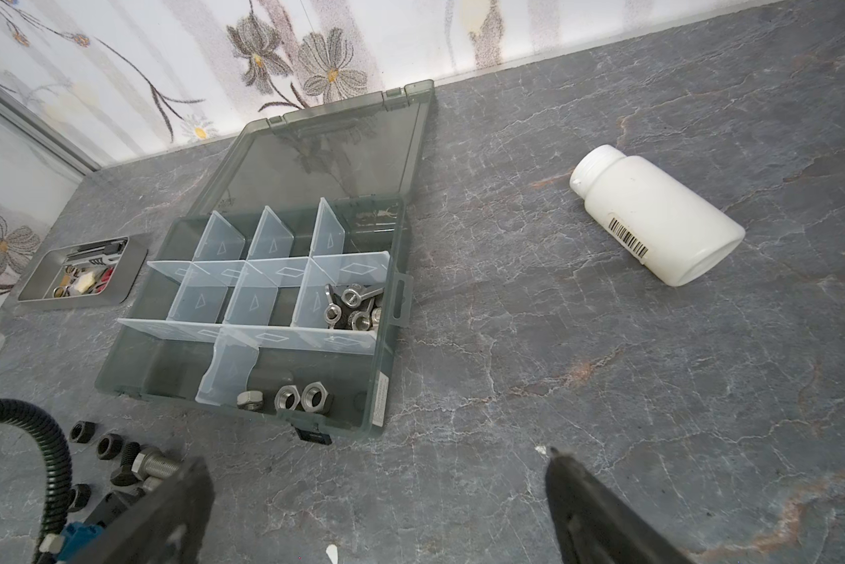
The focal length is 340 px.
1. If the camera turned away from the white bottle near column 655, row 222 by mistake, from which edge of the view would the white bottle near column 655, row 222 leave, left or right?
right
2. If the camera had to face the containers near column 279, row 286 squarely, which way would it rotate, left or right?
left
